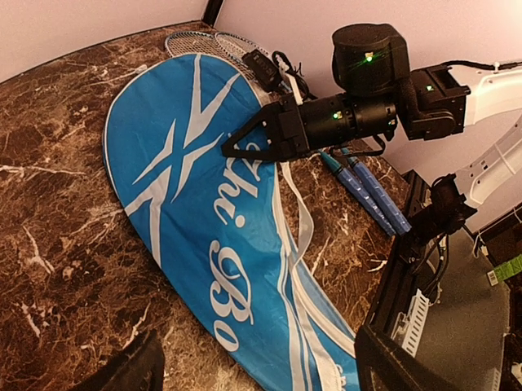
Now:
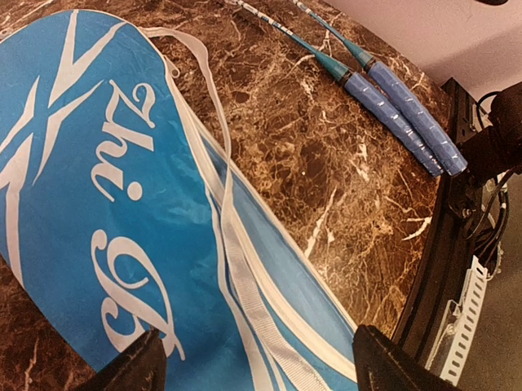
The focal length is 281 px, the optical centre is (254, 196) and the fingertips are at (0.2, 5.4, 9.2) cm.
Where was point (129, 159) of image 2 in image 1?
[240, 199]
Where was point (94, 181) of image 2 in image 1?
[215, 209]
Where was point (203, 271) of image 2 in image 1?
[271, 277]
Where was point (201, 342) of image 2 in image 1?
[264, 316]
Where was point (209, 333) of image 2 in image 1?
[269, 312]
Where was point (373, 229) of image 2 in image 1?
[350, 262]
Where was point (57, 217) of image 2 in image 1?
[187, 227]
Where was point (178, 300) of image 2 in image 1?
[255, 290]
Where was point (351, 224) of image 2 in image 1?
[337, 257]
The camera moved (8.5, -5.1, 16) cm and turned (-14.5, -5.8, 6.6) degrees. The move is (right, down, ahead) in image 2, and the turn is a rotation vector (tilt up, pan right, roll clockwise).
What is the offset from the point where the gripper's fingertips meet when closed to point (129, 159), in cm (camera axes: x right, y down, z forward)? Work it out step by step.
Same point in image 1: (240, 199)
Lens distortion: too large to triangulate
Depth by eye ≈ 18.9 cm
Right of the camera ≈ -9.1 cm
Down from the camera ≈ -2.7 cm
Offset = (right, down, depth) − fingertips = (-9.1, -2.7, 18.9) − (0.2, 5.4, 9.2) = (-9.3, -8.1, 9.7) cm
If I closed now, would that point be between the fingertips? no
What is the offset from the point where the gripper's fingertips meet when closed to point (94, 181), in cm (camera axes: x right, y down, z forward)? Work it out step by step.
Same point in image 1: (215, 209)
Lens distortion: too large to triangulate
Depth by eye ≈ 18.0 cm
Right of the camera ≈ -11.6 cm
Down from the camera ≈ -1.1 cm
Offset = (right, down, depth) − fingertips = (-11.6, -1.1, 18.0) − (0.2, 5.4, 9.2) = (-11.8, -6.5, 8.8) cm
If I closed now, would that point be between the fingertips? no
